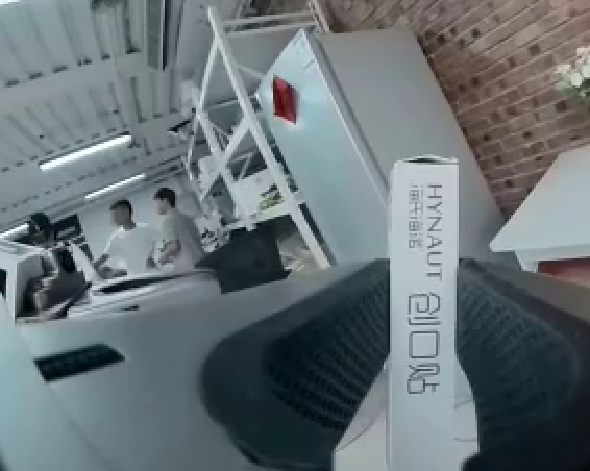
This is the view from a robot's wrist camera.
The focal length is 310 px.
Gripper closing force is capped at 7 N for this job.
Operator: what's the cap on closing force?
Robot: 7 N
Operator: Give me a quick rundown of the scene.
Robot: A narrow white box with HYNAUT and Chinese text on it stands upright in front of the camera, near a dark mesh-like object. Behind it are a large pale grey cabinet or fridge, a white shelving frame and a brick-patterned wall. The view is tilted, with two people in the background at left under strip lights.
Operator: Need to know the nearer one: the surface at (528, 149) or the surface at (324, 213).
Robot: surface at (528, 149)
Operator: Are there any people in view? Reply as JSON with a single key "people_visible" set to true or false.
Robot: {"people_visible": true}
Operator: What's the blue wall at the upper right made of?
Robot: That wall isn't blue; it's reddish-brown and looks like brick.
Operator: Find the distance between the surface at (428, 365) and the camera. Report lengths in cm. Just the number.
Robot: 10.9
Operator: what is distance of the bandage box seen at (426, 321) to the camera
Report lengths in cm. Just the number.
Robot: 11.0
